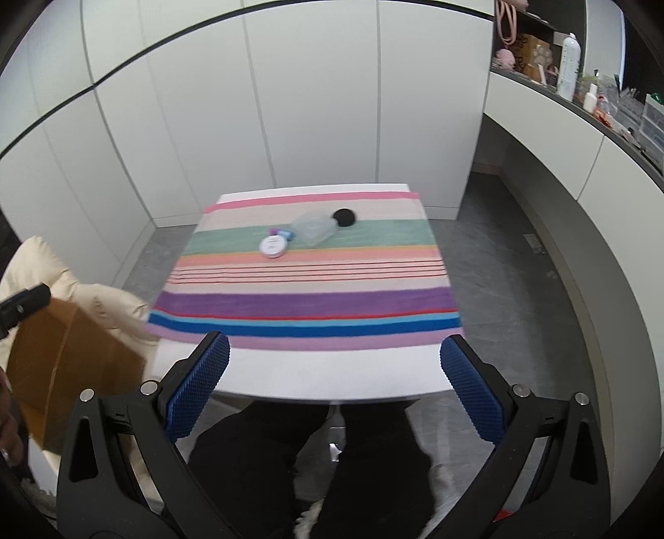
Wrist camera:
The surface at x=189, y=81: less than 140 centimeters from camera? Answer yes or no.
yes
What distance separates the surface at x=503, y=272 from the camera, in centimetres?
99.1 centimeters
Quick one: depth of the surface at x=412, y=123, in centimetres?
87.4 centimeters
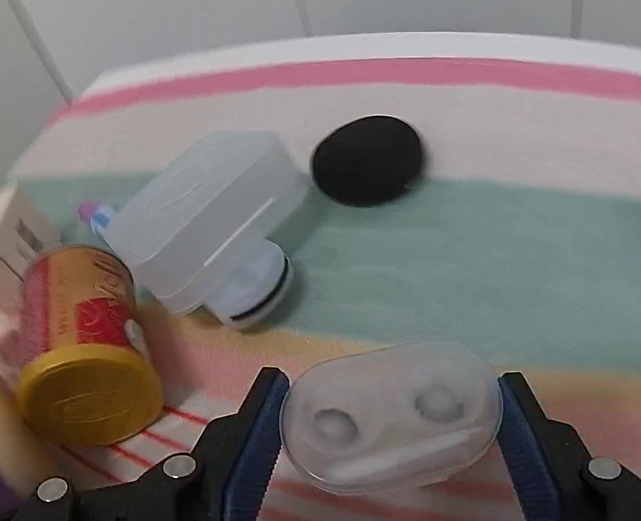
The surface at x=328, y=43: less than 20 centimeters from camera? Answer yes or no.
no
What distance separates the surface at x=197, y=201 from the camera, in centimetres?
17.9 centimeters
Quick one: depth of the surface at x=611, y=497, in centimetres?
5.8 centimeters
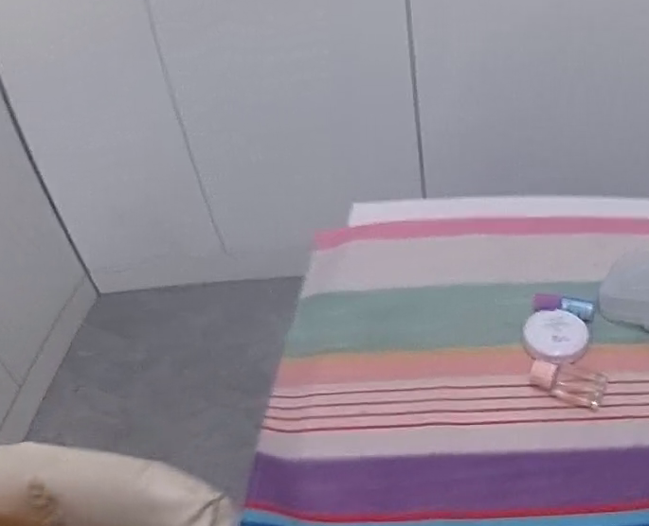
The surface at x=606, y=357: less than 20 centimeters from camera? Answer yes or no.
no
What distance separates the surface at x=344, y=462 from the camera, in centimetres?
42.9 centimeters
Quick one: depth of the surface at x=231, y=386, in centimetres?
114.0 centimeters
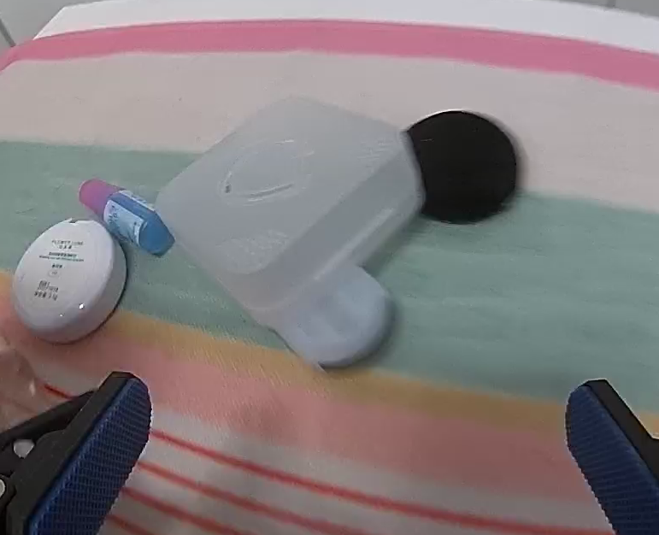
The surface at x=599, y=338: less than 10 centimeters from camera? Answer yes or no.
no
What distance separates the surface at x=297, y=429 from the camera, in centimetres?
17.2 centimeters
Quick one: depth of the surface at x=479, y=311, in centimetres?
18.2 centimeters
